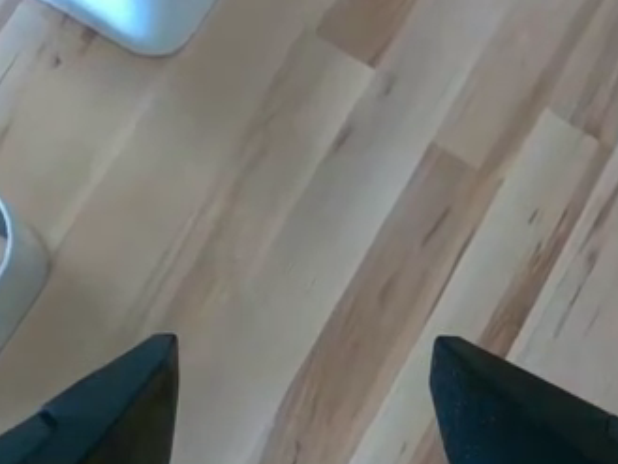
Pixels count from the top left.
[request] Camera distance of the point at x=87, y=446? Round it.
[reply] 0.06 metres.
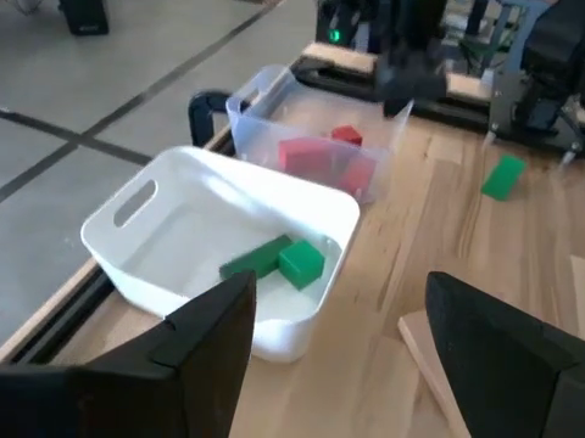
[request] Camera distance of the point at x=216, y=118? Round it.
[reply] 0.55 metres.
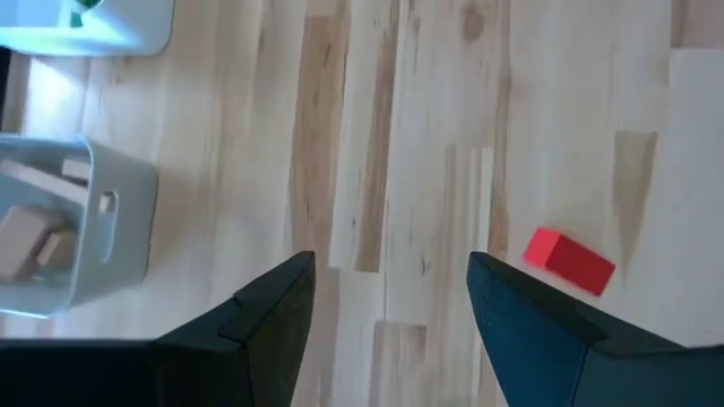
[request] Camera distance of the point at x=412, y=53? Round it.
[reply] 0.32 metres.
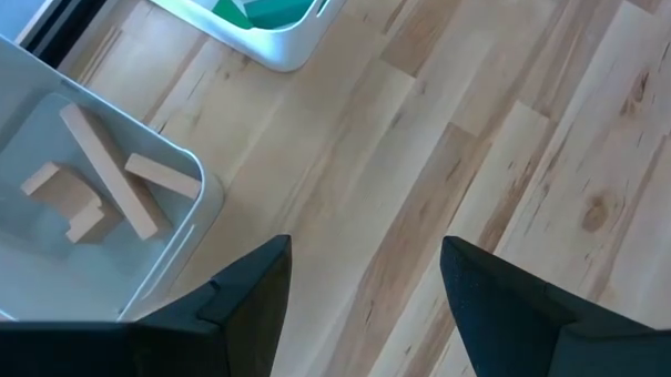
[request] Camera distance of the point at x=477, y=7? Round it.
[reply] 0.33 metres.
